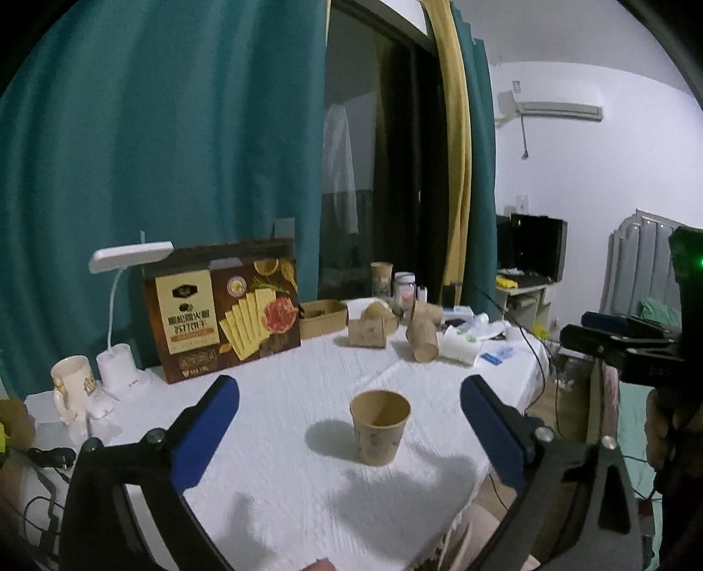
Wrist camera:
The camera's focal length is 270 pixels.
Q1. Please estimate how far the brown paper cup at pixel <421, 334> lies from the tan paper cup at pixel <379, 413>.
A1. Roughly 27.4 cm.

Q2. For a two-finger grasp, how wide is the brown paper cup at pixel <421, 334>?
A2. Roughly 6.0 cm.

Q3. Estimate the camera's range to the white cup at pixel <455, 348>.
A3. Roughly 53.8 cm.

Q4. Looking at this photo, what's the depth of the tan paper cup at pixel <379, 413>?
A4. Roughly 33.7 cm.

